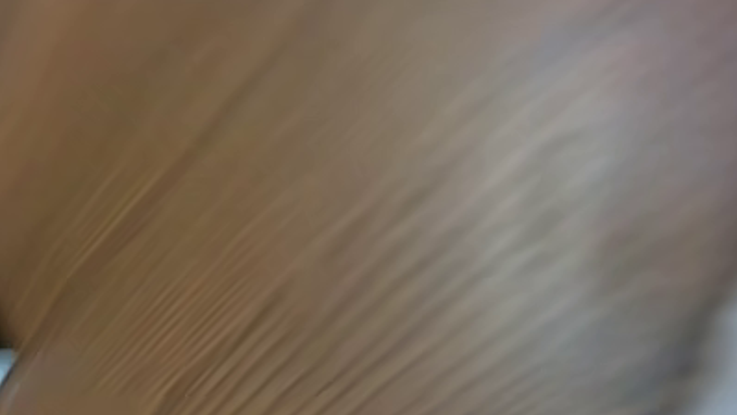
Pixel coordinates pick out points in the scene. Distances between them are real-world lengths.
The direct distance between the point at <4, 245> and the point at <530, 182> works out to 13.5 in.
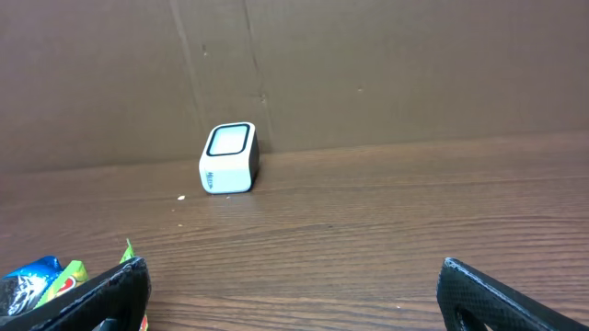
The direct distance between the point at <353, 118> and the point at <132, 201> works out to 17.6 in.
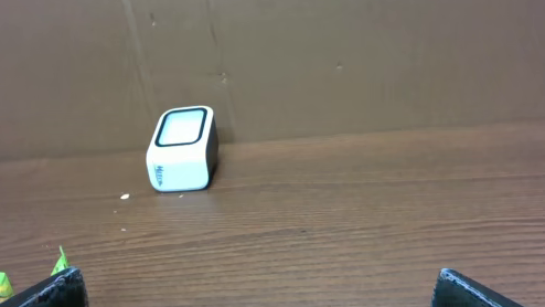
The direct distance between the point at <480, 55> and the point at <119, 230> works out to 22.5 in.
